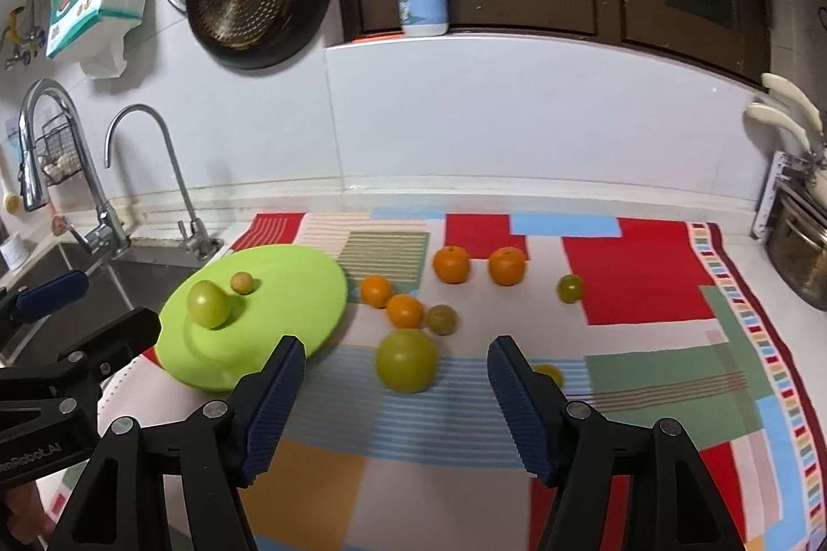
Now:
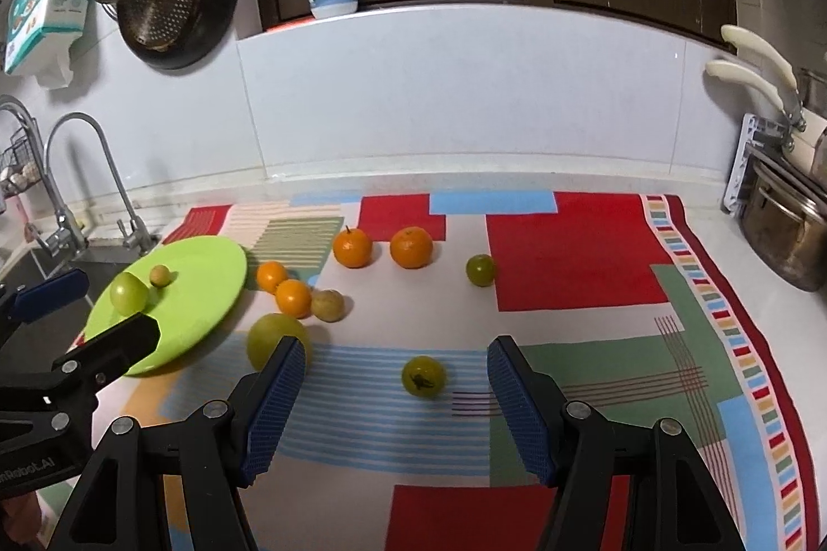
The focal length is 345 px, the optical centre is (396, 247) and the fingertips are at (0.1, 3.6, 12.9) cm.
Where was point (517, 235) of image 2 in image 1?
[590, 256]
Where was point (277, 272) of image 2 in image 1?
[382, 286]
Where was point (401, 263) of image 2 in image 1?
[498, 280]
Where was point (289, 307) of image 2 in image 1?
[403, 321]
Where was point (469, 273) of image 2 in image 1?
[559, 291]
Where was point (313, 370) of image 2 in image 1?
[436, 381]
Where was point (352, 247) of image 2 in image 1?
[454, 264]
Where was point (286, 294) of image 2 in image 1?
[400, 308]
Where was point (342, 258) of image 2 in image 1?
[443, 274]
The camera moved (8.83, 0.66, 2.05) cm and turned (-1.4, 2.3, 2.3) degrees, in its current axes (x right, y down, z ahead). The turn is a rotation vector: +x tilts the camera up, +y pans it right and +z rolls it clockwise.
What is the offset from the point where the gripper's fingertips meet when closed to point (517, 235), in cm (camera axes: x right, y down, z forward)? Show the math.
Match in image 1: (590, 256)
Lens distortion: too large to triangulate
Depth by eye ≈ 35.9 cm
Right of the camera ≈ 13.1 cm
Down from the camera ≈ -1.3 cm
From the fingertips = (right, down, depth) - fingertips = (13.1, -1.3, 35.9) - (0.1, 3.6, 12.9) = (13.0, -4.9, 23.0) cm
Would closing now pinch that exact spot? no
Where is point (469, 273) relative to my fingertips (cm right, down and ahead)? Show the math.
Match in image 1: (559, 291)
Lens distortion: too large to triangulate
Depth by eye ≈ 30.5 cm
Right of the camera = (x - centre x) * depth / focal length = (469 - 396) * 30.5 / 345 = 6.5 cm
Down from the camera = (y - centre y) * depth / focal length = (273 - 247) * 30.5 / 345 = 2.3 cm
From the fingertips = (right, down, depth) - fingertips = (6.5, 2.3, 30.5) - (0.1, 3.6, 12.9) = (6.4, -1.3, 17.6) cm
Would closing now pinch that exact spot? no
